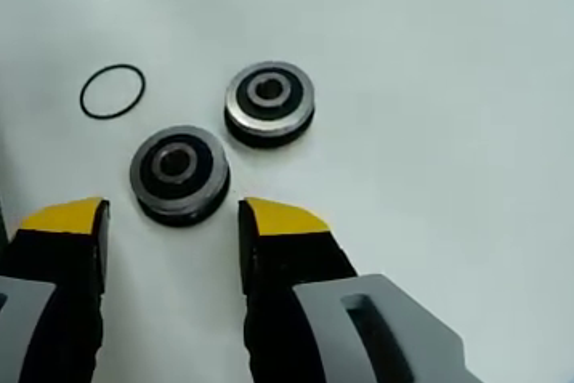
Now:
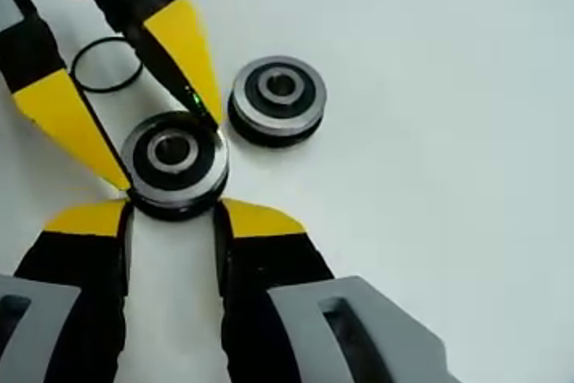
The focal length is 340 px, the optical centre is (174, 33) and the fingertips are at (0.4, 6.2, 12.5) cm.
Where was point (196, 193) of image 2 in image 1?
[200, 199]
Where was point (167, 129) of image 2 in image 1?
[168, 143]
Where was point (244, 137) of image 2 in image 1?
[241, 141]
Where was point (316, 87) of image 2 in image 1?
[303, 86]
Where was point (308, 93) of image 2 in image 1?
[296, 93]
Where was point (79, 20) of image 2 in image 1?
[82, 52]
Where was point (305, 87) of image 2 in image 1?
[292, 88]
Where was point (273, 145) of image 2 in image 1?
[267, 145]
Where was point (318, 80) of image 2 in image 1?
[305, 79]
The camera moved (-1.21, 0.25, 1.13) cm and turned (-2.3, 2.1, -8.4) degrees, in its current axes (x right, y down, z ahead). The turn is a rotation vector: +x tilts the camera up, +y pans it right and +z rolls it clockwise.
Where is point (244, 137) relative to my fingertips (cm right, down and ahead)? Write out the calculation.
In image 1: (241, 141)
Lens distortion: small
Corrected for the turn = (241, 141) rotated by (2.3, -2.1, 8.4) degrees = (212, 133)
Parallax in x = 212 - 244 = -32 px
Pixels from centre = 212 - 174 = 38 px
Depth = (focal length * move right - pixels from centre * move ahead) / parallax = (340 * (-1.21) - 38 * 1.13) / (-32) = (-411.4 - 42.94) / (-32) = -454.34 / (-32) = 14.2 cm
Right of the camera ≈ 3.1 cm
Down from the camera ≈ 4.6 cm
From the fingertips = (right, down, depth) - fingertips = (3.1, 4.6, 14.2) - (0.4, 6.2, 12.5) = (2.7, -1.6, 1.7) cm
If I closed now, would that point be between the fingertips? no
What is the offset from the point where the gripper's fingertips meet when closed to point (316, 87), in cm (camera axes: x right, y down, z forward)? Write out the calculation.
In image 1: (303, 86)
Lens distortion: small
Corrected for the turn = (303, 86) rotated by (2.3, -2.1, 8.4) degrees = (280, 89)
Parallax in x = 280 - 316 = -36 px
Pixels from centre = 280 - 174 = 106 px
Depth = (focal length * move right - pixels from centre * move ahead) / parallax = (340 * (-1.21) - 106 * 1.13) / (-36) = (-411.4 - 119.78) / (-36) = -531.18 / (-36) = 14.8 cm
Right of the camera ≈ 6.7 cm
Down from the camera ≈ 2.5 cm
From the fingertips = (right, down, depth) - fingertips = (6.7, 2.5, 14.8) - (0.4, 6.2, 12.5) = (6.3, -3.7, 2.3) cm
If I closed now, would that point be between the fingertips? no
